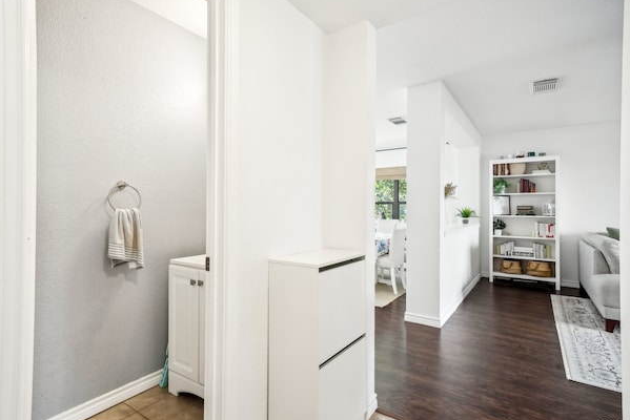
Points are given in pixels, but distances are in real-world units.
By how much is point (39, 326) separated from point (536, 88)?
470 centimetres

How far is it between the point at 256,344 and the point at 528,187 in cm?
533

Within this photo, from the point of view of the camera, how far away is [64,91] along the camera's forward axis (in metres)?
1.70

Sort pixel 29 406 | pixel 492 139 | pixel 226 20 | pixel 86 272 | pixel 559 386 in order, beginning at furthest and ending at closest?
1. pixel 492 139
2. pixel 559 386
3. pixel 86 272
4. pixel 226 20
5. pixel 29 406

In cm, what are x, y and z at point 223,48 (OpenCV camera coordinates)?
(-40, -71, 134)

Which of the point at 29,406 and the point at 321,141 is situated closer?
the point at 29,406

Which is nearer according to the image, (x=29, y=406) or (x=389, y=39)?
(x=29, y=406)

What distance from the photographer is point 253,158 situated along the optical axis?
4.89ft

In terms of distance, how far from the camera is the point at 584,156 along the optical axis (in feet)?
16.3

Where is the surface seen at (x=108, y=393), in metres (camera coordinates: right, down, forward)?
(-1.25, 1.11, 1.85)

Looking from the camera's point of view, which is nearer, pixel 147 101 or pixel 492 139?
pixel 147 101

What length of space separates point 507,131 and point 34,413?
21.4 ft

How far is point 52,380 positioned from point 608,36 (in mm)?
4383

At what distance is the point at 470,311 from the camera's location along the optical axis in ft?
12.2

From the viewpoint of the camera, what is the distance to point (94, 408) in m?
1.78

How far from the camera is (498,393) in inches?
81.4

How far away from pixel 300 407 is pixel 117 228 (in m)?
1.44

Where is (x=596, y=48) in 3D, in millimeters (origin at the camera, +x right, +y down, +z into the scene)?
(2355, -1351, 2614)

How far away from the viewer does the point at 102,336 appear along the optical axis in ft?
6.04

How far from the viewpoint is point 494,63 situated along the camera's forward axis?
2.86 m

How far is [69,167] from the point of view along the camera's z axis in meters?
1.73

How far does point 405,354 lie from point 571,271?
13.6 ft

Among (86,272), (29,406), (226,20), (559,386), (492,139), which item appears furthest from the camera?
(492,139)
